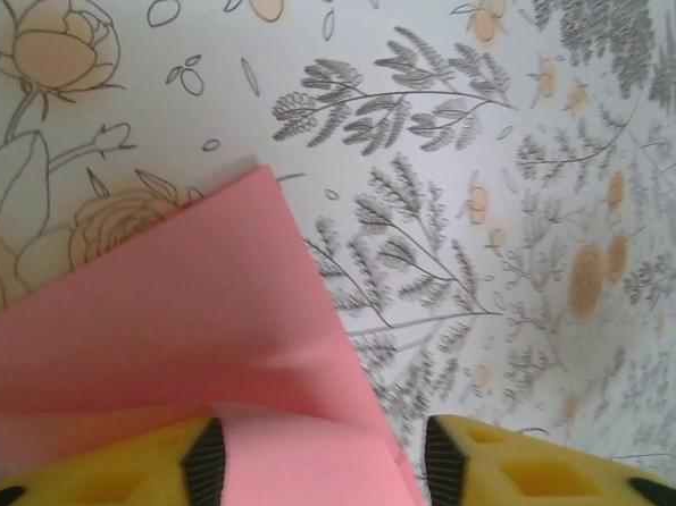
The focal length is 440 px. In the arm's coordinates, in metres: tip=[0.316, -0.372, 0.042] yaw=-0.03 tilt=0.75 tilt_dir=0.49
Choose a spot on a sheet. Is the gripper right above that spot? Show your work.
Sheet: pixel (469, 155)
Spot straight below the gripper: (263, 400)
Gap right in the image ≈ 0.085 m
Gap up in the image ≈ 0.068 m
Image right, in the arm's axes = (cos(yaw), sin(yaw)) = (cos(-0.03), sin(-0.03)) = (1.000, -0.030)
Image up, in the arm's axes = (-sin(yaw), cos(yaw)) = (0.030, 1.000)
Move = gap right · image right + gap up · image up = 0.085 · (1.000, -0.030) + 0.068 · (0.030, 1.000) = (0.087, 0.065) m
Goal = tip + move = (0.316, -0.372) + (0.087, 0.065) = (0.403, -0.307) m
Length of the move = √(0.087² + 0.065²) = 0.109 m
Lined up (within 0.02 m)? 0.109 ≥ 0.02, so no
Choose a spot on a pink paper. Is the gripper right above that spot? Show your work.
Pink paper: pixel (210, 309)
Spot straight below the gripper: (263, 400)
Gap right in the image ≈ -0.014 m
Gap up in the image ≈ 0.026 m
Image right, in the arm's axes = (cos(yaw), sin(yaw)) = (cos(-0.03), sin(-0.03)) = (1.000, -0.030)
Image up, in the arm's axes = (-sin(yaw), cos(yaw)) = (0.030, 1.000)
Move = gap right · image right + gap up · image up = -0.014 · (1.000, -0.030) + 0.026 · (0.030, 1.000) = (-0.013, 0.026) m
Goal = tip + move = (0.316, -0.372) + (-0.013, 0.026) = (0.303, -0.346) m
Length of the move = √((-0.013)² + 0.026²) = 0.029 m
Lined up (within 0.02 m)? 0.029 ≥ 0.02, so no
